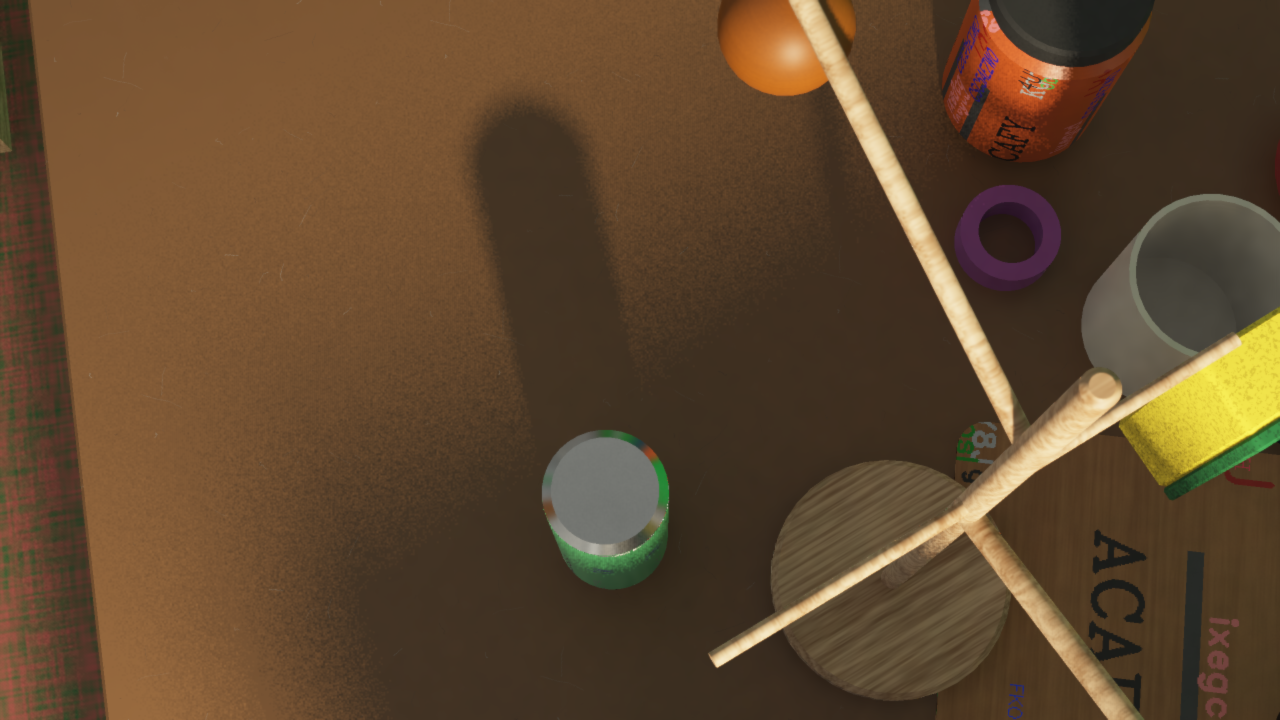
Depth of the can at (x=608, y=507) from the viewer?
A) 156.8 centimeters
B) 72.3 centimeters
B)
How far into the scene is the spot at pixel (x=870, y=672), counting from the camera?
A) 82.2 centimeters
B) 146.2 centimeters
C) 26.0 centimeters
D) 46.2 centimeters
A)
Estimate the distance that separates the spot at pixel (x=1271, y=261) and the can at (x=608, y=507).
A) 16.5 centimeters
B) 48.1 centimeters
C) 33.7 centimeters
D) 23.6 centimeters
C)
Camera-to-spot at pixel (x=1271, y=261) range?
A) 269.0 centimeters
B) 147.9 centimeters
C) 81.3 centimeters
C)
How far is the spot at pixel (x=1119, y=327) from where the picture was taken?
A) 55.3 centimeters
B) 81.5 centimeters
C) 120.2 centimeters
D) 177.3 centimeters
B)
